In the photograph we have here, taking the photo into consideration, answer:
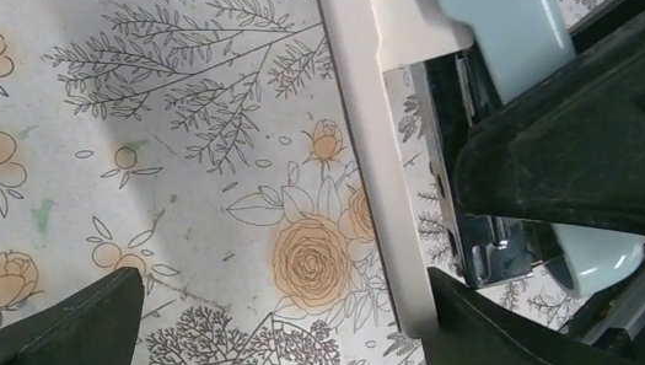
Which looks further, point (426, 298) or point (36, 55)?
point (36, 55)

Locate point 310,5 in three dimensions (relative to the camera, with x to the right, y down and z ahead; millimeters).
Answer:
(-6, -84, 254)

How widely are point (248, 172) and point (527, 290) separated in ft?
0.58

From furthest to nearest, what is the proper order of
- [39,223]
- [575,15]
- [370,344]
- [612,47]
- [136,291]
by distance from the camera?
1. [575,15]
2. [370,344]
3. [39,223]
4. [136,291]
5. [612,47]

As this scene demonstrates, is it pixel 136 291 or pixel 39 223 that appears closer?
pixel 136 291

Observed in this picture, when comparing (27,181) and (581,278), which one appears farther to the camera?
(27,181)

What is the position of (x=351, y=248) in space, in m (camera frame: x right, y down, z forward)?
(0.013, 0.030, 0.241)

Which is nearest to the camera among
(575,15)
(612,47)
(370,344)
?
(612,47)

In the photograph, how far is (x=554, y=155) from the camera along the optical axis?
10.0 cm

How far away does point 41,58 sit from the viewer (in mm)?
183

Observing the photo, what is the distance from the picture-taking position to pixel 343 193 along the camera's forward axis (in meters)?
0.24

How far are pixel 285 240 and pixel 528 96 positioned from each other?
0.454 feet

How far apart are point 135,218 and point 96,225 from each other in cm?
1.4

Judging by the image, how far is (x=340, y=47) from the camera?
101 millimetres

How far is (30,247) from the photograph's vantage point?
16.9cm

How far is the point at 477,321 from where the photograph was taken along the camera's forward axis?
10.2 centimetres

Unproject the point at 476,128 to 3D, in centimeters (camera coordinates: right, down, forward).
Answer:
(3.0, -1.0, 10.5)

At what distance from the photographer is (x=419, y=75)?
113 millimetres

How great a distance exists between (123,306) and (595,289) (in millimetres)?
107

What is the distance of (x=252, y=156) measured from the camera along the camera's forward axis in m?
0.22

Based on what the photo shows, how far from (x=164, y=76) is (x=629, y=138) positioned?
0.537 ft

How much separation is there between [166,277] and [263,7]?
127mm

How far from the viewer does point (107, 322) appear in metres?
0.11
